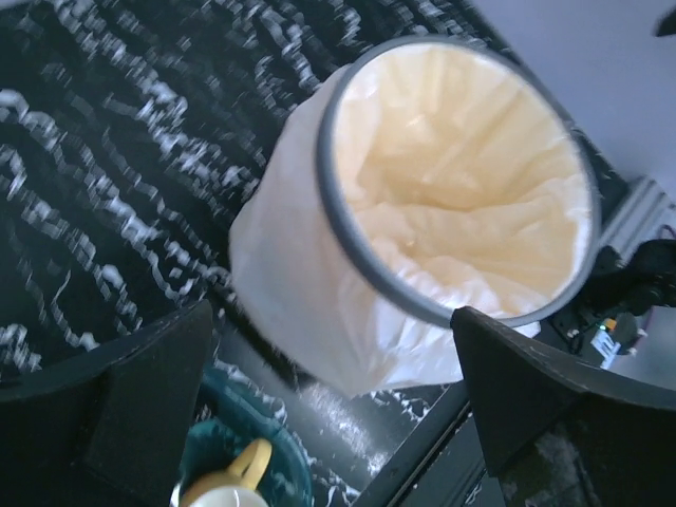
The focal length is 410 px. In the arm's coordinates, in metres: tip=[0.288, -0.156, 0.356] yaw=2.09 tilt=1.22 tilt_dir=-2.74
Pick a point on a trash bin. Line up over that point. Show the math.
Trash bin: pixel (426, 190)
Going straight down, the gripper lands at: (242, 368)
Gap right in the image ≈ 0.184 m
Gap up in the image ≈ 0.203 m
Image right, in the arm's axes = (cos(yaw), sin(yaw)) = (cos(2.09), sin(2.09)) = (-0.496, 0.868)
Image up, in the arm's axes = (-sin(yaw), cos(yaw)) = (-0.868, -0.496)
Move = gap right · image right + gap up · image up = 0.184 · (-0.496, 0.868) + 0.203 · (-0.868, -0.496) = (-0.267, 0.059) m
New position = tip + move = (0.288, -0.156) + (-0.267, 0.059) = (0.021, -0.097) m
Distance to move = √((-0.267)² + 0.059²) = 0.273 m
Lined up already (within 0.02 m)? 0.273 ≥ 0.02, so no
